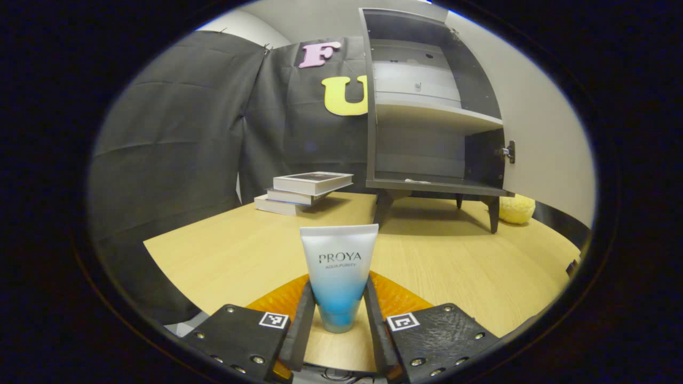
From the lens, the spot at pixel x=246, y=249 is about 11.9 inches away.
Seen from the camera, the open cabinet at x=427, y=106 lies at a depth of 12.2 inches.
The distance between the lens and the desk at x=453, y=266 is 9.4 inches.
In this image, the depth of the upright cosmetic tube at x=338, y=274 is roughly 4.1 inches.
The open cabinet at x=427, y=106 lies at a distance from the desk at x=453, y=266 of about 15.6 inches.
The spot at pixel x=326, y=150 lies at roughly 35.1 inches from the camera.
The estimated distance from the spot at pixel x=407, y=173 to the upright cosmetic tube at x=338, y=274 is 24.0 inches.
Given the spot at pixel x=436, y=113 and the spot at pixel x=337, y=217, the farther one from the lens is the spot at pixel x=337, y=217.
